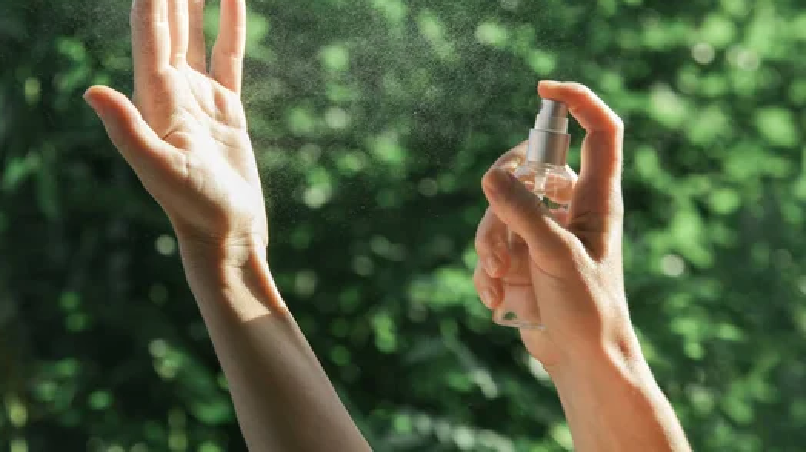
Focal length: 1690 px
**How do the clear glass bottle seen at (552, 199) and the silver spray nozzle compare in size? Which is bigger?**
clear glass bottle

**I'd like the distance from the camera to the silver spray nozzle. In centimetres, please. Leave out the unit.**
83.1

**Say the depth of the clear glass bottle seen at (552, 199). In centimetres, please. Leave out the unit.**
87.0

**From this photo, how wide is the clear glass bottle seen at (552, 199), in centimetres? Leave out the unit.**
3.3

